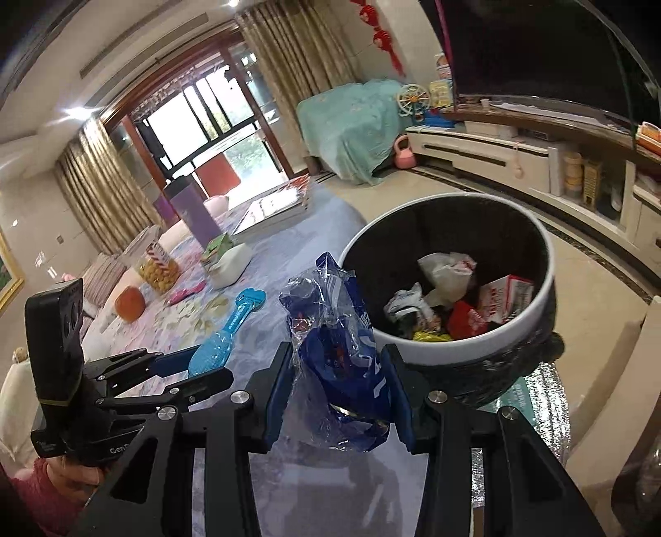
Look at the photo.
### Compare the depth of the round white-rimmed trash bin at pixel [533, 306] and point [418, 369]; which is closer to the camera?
round white-rimmed trash bin at pixel [533, 306]

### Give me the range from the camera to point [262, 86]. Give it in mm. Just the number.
2027

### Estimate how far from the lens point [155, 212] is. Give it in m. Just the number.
2.136

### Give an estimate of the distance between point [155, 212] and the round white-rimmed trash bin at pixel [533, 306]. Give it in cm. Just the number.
296.9

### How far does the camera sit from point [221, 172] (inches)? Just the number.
131.0

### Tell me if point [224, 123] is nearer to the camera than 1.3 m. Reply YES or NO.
NO.

